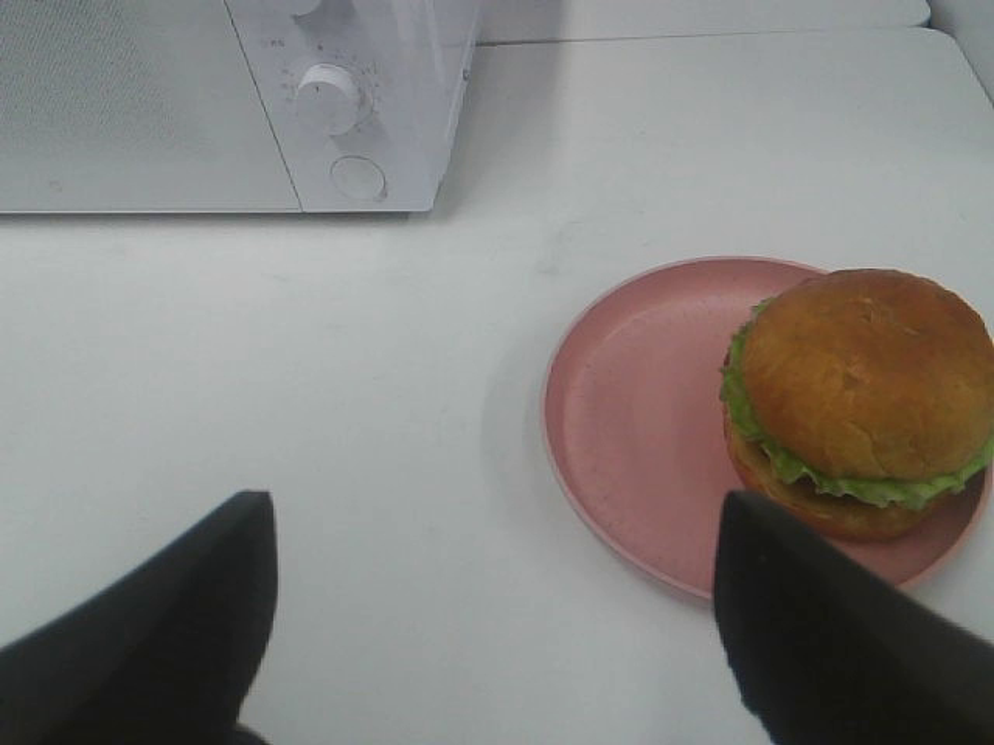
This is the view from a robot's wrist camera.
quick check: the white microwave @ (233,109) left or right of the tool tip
Left
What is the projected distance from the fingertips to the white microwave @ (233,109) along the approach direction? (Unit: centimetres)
About 40.3 centimetres
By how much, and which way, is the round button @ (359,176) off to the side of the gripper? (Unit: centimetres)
8.2 centimetres to the left
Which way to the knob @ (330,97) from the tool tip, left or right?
Left
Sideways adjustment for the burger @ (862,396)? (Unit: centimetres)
14.8 centimetres to the right
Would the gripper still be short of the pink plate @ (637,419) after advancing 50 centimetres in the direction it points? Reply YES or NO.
NO
